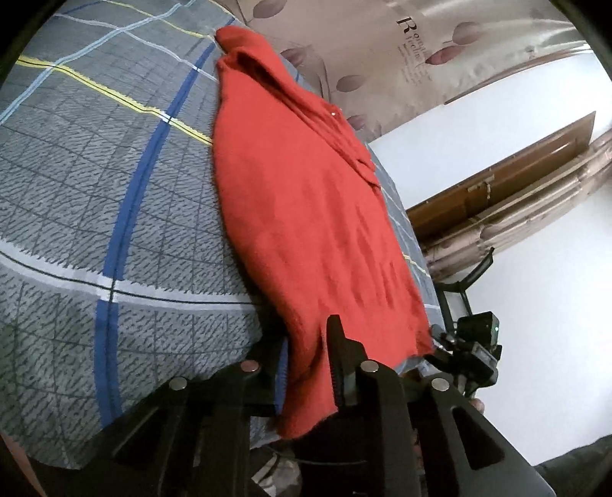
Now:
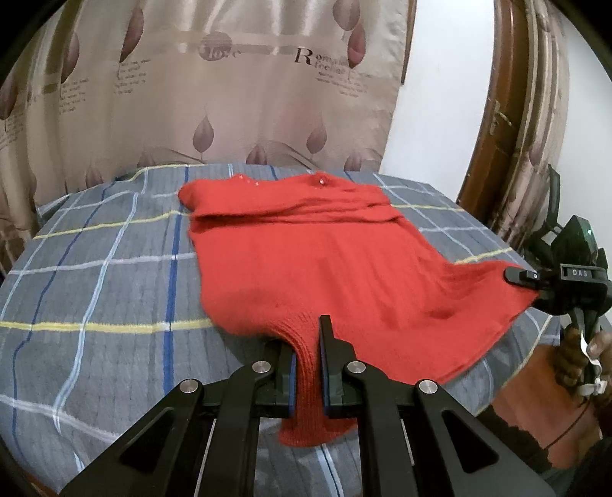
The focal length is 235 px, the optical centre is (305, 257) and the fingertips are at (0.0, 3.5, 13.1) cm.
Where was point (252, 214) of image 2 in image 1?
[285, 90]
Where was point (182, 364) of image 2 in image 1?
[168, 169]
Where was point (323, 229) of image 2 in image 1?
[327, 149]
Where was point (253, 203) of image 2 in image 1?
[290, 83]
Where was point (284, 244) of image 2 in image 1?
[300, 134]
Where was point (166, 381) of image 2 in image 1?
[137, 179]
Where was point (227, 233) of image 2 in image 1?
[255, 87]
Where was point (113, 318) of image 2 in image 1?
[98, 76]
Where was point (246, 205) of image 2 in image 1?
[286, 80]
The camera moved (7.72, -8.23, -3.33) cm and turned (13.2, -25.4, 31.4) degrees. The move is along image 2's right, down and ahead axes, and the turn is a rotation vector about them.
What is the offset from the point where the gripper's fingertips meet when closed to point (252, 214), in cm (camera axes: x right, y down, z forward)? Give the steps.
In image 1: (285, 90)
Lens distortion: too large to triangulate
Estimated depth ≈ 33.8 cm
Right of the camera ≈ -7.9 cm
Down from the camera ≈ -6.4 cm
Offset = (right, down, depth) - fingertips = (-7.9, -6.4, 33.8) - (0.0, 3.5, 13.1) = (-7.9, -9.9, 20.7) cm
Between the fingers? no
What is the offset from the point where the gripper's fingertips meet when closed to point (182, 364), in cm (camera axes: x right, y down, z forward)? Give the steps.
In image 1: (168, 169)
Lens distortion: too large to triangulate
Estimated depth ≈ 16.8 cm
Right of the camera ≈ -10.7 cm
Down from the camera ≈ 9.3 cm
Offset = (right, down, depth) - fingertips = (-10.7, 9.3, 16.8) - (0.0, 3.5, 13.1) = (-10.7, 5.8, 3.7) cm
Between the fingers? no
